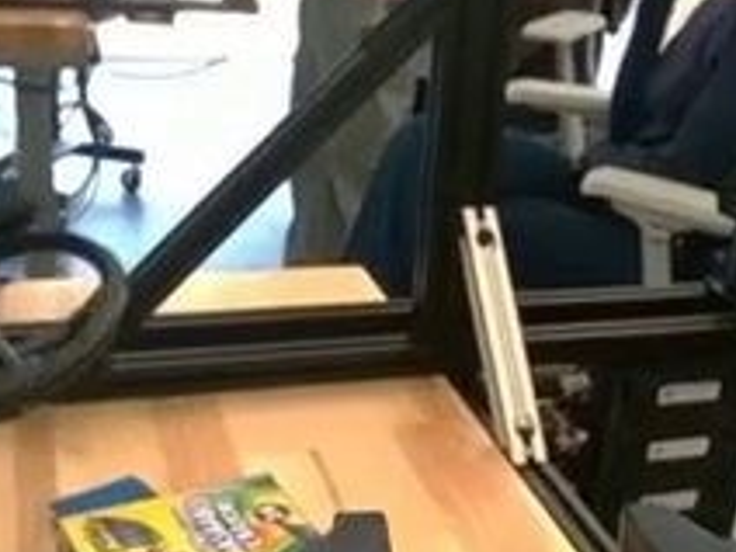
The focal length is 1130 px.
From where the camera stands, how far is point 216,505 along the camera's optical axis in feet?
1.61

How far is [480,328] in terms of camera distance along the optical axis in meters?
0.64

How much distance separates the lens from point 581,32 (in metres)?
2.42

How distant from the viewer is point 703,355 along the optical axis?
74.5cm

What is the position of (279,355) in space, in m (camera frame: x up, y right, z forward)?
(-0.048, -0.052, 0.669)

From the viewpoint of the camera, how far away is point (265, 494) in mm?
501

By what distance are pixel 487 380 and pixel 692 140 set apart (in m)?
1.17

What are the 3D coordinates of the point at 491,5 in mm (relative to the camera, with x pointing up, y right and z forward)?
(144, 67, 616)

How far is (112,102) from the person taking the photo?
11.609 feet

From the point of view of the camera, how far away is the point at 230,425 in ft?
2.04

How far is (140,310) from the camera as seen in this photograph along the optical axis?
0.66 metres

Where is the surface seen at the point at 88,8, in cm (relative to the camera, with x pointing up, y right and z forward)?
(43.9, -46.2, 191.8)

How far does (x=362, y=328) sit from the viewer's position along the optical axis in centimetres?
70.8

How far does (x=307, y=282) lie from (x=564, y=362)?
198 mm
